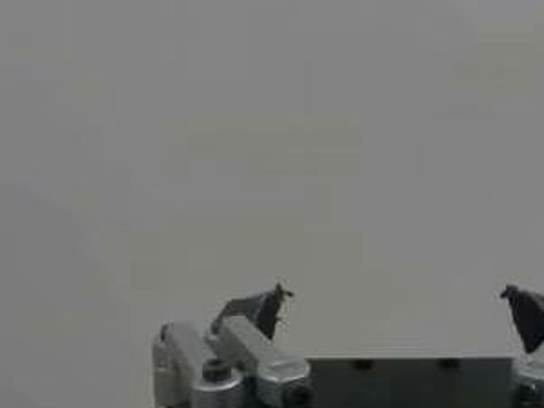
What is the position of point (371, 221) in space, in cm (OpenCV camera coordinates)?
(10.5, 1.8, 61.5)

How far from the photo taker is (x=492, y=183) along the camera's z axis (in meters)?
0.59

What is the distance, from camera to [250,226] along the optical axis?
634 mm

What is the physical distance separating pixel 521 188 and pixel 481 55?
14.5 cm

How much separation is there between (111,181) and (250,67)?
0.613 ft

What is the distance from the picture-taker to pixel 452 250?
610 mm

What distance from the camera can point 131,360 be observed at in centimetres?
67.8

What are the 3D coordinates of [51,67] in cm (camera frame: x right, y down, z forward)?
(-22.1, -14.0, 63.7)

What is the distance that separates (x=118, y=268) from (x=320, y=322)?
0.22 metres

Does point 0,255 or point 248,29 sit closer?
point 248,29

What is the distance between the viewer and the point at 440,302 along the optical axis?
621 millimetres

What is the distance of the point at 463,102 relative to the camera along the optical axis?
58.5 centimetres

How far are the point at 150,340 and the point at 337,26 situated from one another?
0.39 meters

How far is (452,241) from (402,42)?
0.21 m

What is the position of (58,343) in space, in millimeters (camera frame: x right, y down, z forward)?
(-223, 148, 686)

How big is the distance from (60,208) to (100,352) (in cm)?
16.0

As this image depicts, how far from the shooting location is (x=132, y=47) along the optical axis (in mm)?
622

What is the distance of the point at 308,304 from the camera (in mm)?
639

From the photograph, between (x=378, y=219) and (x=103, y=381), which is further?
(x=103, y=381)

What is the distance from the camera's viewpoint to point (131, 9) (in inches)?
24.24
